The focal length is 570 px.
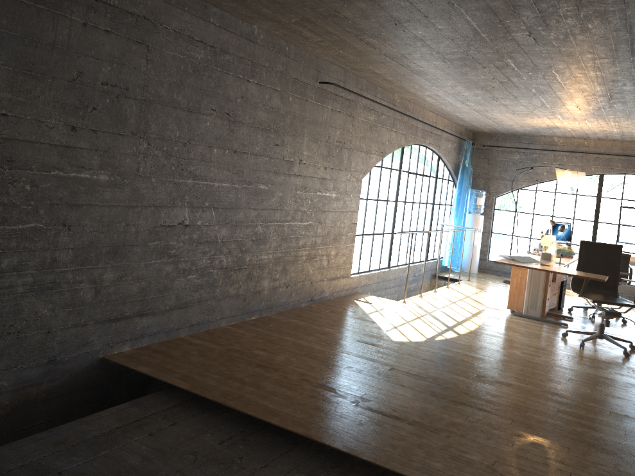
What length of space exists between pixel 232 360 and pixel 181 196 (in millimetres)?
1224

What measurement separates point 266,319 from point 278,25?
2.57 m

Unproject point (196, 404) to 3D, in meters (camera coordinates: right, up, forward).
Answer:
(-0.71, -0.97, 3.43)

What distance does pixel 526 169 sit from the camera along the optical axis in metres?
9.84

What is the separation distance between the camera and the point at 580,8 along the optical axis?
10.7ft

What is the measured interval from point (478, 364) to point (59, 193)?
333 cm

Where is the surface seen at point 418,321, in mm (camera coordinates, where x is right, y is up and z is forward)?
(1036, -841, 5890)

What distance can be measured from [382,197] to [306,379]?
2878 centimetres

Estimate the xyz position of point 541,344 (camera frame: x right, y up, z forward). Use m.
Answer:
(2.14, -1.01, 5.51)

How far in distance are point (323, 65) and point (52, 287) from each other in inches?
133

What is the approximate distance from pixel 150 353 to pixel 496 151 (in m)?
7.87

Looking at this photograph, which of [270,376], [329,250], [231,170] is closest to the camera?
[270,376]

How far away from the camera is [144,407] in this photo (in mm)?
3315

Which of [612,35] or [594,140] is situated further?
[594,140]

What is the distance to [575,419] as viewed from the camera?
12.1ft

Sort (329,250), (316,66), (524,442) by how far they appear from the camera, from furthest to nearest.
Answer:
(329,250), (316,66), (524,442)

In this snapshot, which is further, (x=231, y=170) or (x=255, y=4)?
(x=231, y=170)

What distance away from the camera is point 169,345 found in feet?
13.7

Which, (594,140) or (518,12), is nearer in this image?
(518,12)

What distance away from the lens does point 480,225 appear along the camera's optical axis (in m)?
10.0

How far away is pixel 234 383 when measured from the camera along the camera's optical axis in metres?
3.60

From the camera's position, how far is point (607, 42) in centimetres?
386

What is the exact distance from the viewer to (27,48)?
2982mm
